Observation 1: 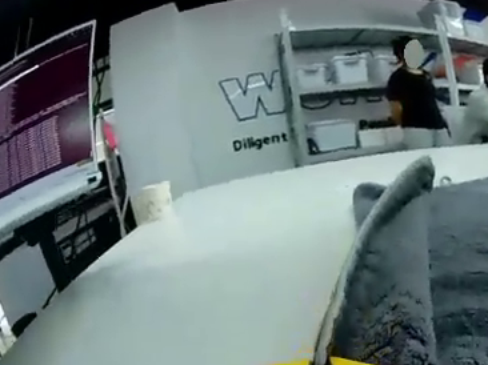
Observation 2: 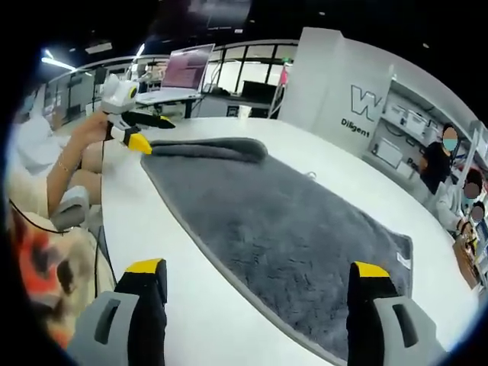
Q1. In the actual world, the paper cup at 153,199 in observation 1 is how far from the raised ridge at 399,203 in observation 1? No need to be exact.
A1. 2 ft

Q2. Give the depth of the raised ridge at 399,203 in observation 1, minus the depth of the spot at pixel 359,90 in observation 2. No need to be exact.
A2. -5 ft

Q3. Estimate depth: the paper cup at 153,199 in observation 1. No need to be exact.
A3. 2 ft

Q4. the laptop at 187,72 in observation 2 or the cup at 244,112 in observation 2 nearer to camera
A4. the laptop

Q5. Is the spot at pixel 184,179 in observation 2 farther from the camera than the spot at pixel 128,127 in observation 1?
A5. no

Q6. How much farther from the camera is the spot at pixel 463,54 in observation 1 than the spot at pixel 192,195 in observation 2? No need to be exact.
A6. 7 ft

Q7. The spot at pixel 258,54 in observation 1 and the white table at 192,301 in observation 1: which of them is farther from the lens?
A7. the spot at pixel 258,54 in observation 1

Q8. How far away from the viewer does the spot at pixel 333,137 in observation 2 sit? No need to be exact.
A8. 8 ft

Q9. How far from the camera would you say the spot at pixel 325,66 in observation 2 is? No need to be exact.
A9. 6 ft

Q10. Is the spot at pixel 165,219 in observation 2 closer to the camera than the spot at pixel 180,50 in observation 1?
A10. yes

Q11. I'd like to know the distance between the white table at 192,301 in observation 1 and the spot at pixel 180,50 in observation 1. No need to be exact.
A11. 10 ft

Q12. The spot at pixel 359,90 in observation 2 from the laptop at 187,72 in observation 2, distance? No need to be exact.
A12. 8 ft

